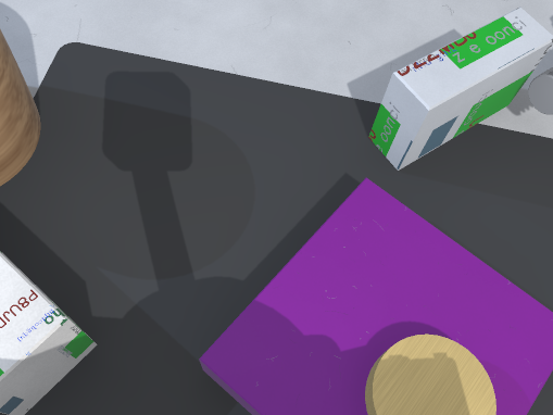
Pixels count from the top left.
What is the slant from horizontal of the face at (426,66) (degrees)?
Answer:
0 deg
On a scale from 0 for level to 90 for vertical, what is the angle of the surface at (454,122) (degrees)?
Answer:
90 deg
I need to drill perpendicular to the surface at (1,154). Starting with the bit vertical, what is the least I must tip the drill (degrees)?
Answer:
86 deg
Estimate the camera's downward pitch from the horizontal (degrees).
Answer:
61 deg
